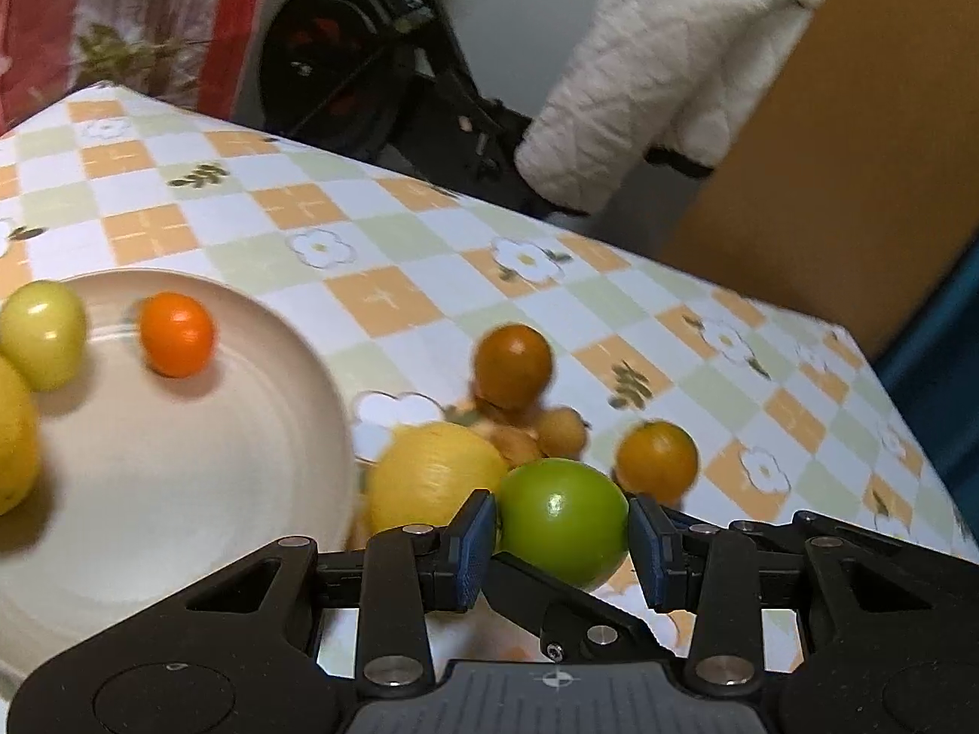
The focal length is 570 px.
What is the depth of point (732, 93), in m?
0.726
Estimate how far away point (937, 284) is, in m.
0.585
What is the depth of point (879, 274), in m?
0.613
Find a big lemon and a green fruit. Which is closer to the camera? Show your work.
Big lemon: at (427, 472), depth ~ 18.7 cm
Green fruit: at (561, 513), depth ~ 15.0 cm
Depths: 15.0 < 18.7
Closer: green fruit
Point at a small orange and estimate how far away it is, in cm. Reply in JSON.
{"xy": [176, 326], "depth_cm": 19.7}
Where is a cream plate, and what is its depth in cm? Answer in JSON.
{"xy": [163, 479], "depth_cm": 17.7}
